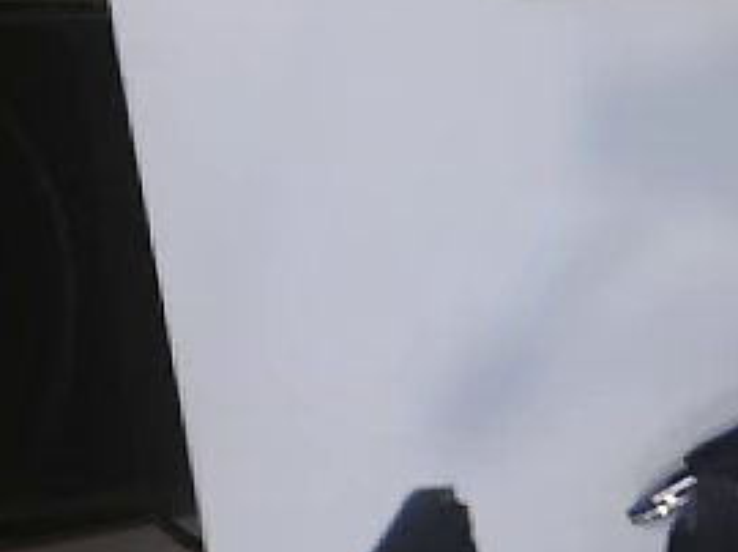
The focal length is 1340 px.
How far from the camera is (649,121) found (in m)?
0.28

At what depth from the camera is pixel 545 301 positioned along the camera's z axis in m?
0.29

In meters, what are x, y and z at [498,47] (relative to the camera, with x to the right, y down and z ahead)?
(0.028, -0.050, 0.289)

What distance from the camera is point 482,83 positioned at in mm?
290

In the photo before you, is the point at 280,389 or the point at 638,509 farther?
the point at 280,389

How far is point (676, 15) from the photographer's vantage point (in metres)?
0.28

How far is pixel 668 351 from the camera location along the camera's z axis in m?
0.28

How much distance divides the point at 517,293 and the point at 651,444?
4.3cm

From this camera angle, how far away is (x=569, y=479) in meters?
0.29

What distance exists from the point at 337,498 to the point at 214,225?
0.07 metres

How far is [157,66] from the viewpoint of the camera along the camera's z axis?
11.98 inches

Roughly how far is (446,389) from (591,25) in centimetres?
8.5

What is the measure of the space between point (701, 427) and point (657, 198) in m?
0.05

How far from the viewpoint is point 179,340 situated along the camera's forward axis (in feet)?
1.00

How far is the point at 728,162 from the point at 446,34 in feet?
0.22

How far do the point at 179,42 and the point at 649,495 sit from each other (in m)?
0.14

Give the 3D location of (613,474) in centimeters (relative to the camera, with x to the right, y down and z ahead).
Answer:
(5.2, 4.3, 28.5)

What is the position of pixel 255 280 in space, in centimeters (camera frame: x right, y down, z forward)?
(-2.4, 0.1, 30.1)

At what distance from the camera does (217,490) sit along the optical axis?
303 mm
